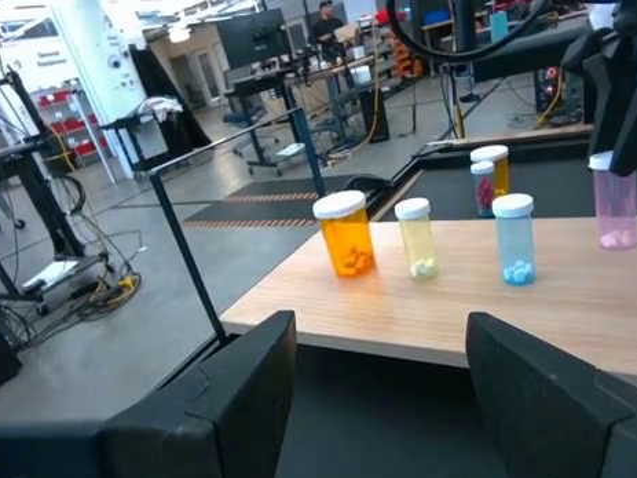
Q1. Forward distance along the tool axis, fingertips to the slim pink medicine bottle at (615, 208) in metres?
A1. The slim pink medicine bottle at (615, 208): 0.179 m.

